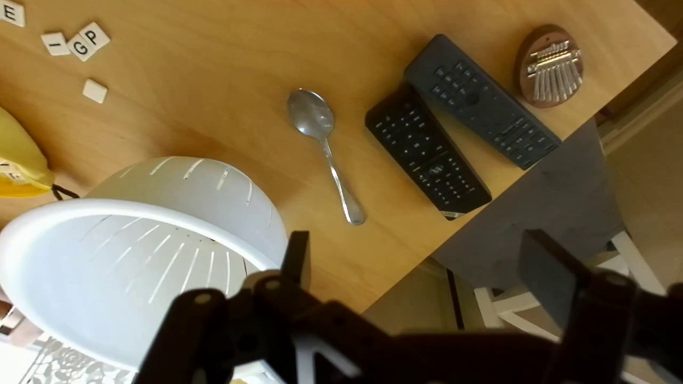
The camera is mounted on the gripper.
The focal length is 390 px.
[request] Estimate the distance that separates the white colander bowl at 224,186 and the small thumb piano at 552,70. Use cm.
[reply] Around 30.2 cm.
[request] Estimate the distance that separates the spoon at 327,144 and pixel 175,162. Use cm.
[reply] Around 15.1 cm.
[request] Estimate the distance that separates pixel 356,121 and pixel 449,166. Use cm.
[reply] Around 10.5 cm.
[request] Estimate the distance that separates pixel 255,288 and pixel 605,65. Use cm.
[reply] Around 37.8 cm.
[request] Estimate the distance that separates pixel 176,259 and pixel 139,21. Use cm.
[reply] Around 26.3 cm.
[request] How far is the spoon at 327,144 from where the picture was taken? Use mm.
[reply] About 416 mm from the camera.
